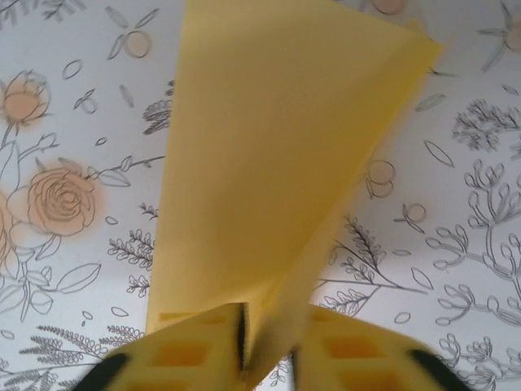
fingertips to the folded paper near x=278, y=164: 2 inches
